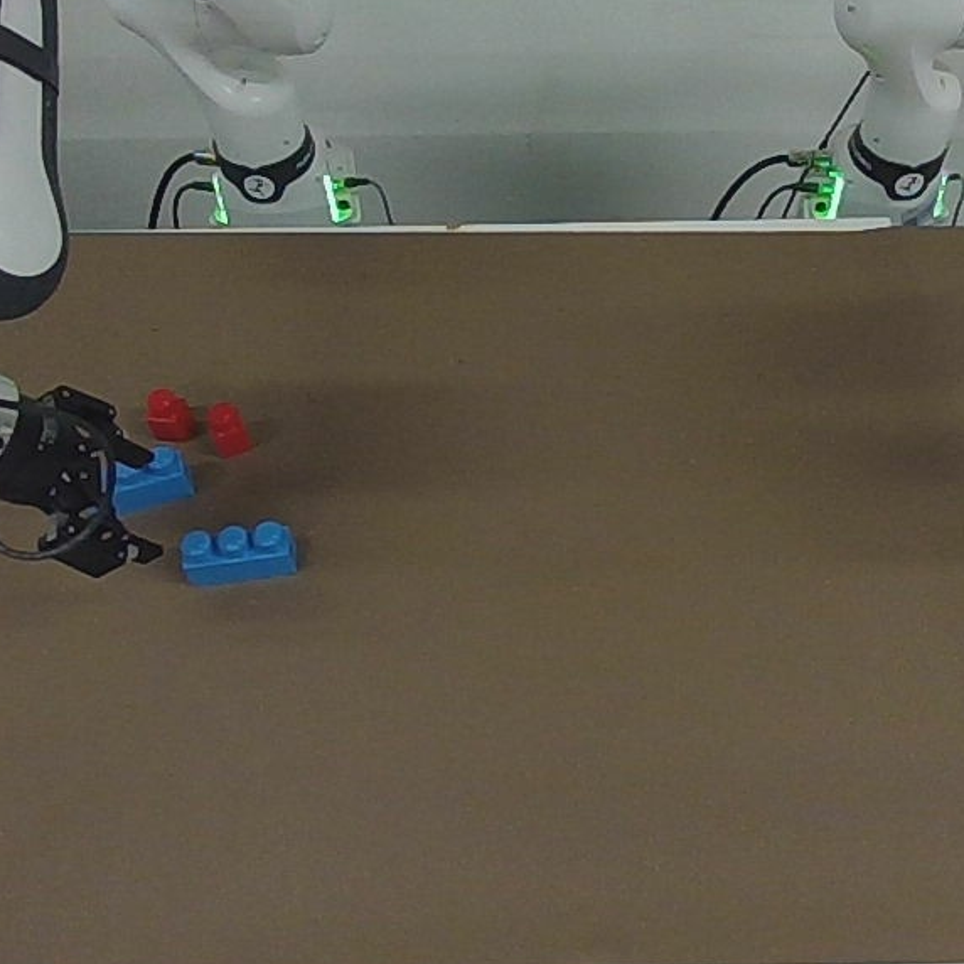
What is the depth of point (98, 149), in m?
1.881
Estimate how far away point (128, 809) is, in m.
0.846
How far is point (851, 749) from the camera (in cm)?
88.6
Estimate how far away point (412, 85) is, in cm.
180.3
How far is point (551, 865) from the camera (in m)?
0.827
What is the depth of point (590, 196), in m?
2.031
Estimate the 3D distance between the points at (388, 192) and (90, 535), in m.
1.332
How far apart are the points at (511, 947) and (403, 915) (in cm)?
8.8
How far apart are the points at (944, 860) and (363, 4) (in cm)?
149.3
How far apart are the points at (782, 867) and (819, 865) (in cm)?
3.0
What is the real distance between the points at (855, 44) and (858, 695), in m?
0.712
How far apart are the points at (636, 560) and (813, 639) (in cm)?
17.9
